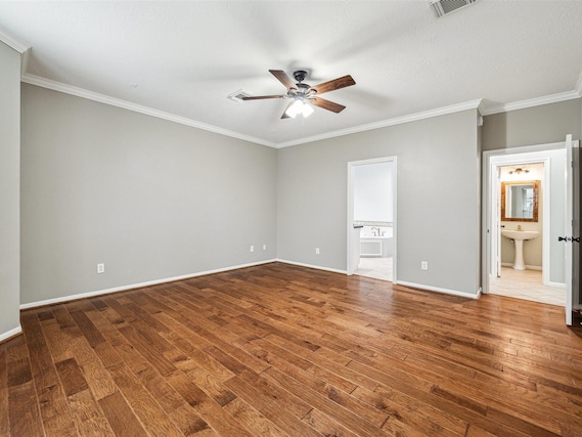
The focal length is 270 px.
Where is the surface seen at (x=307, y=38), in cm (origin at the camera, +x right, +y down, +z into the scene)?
(14, -157, 239)

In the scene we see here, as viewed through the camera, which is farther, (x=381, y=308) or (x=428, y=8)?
(x=381, y=308)

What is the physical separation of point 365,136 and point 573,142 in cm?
261

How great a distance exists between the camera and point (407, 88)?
3421 mm

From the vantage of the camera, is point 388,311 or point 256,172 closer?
point 388,311

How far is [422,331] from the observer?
2.81 metres

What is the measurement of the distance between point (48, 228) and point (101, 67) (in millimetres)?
1978

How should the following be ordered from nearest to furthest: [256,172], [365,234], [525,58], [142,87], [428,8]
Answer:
[428,8] → [525,58] → [142,87] → [256,172] → [365,234]

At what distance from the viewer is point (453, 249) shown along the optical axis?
406 centimetres

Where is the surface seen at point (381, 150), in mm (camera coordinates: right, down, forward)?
(1516, -1149, 4737)

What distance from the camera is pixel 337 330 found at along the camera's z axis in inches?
109

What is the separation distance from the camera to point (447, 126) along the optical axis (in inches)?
161

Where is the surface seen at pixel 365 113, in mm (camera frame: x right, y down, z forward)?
(1131, -1615, 4256)

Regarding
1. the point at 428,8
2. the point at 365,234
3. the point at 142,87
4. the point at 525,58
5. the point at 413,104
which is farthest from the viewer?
the point at 365,234

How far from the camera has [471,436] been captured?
151 cm

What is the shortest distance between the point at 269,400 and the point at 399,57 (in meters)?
3.14

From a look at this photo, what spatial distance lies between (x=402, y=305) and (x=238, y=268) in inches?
122

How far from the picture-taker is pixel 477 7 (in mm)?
2087

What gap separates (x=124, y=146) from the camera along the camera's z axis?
3795 mm

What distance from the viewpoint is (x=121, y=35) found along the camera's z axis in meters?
2.31

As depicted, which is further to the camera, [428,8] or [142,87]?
[142,87]

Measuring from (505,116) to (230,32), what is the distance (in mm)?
3914

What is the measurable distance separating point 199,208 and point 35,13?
309 cm
